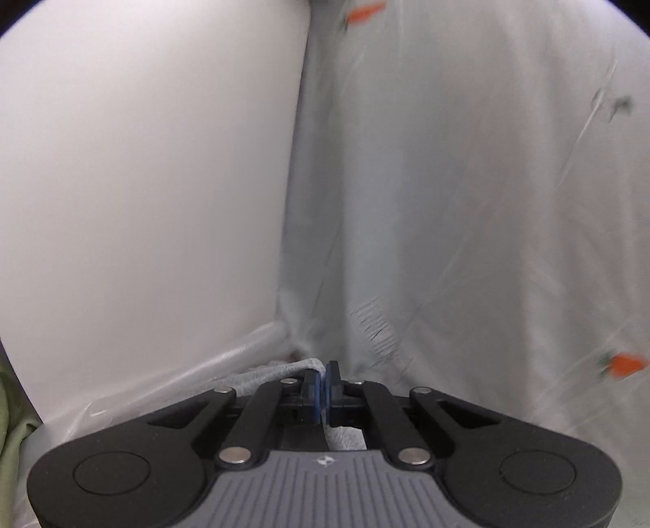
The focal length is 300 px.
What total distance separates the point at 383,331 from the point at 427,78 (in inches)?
12.47

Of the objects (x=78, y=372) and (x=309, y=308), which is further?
(x=309, y=308)

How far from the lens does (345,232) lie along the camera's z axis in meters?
0.390

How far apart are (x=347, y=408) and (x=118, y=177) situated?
0.253 m

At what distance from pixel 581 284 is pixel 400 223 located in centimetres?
21.5

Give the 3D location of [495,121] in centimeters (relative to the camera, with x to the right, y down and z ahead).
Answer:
(16.3, -16.3, 23.9)

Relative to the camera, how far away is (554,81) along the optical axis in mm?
184

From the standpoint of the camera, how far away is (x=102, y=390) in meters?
0.240

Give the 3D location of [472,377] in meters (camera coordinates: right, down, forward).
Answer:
(0.176, 0.115, 0.338)

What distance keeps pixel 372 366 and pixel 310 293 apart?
0.462 feet

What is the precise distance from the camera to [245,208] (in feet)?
1.103

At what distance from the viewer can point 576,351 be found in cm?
24.0

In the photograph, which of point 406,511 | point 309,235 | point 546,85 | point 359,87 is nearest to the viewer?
point 406,511

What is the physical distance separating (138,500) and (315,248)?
1.317 ft

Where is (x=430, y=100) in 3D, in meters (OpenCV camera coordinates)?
(0.109, -0.199, 0.274)

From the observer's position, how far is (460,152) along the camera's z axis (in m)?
0.271

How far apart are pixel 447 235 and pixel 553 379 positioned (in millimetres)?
209

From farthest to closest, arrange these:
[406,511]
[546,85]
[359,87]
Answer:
[359,87] → [546,85] → [406,511]

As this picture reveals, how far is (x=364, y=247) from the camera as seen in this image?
0.379 m

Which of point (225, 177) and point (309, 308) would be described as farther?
point (309, 308)

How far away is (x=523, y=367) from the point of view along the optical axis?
28.8 centimetres

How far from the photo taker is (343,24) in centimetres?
30.1
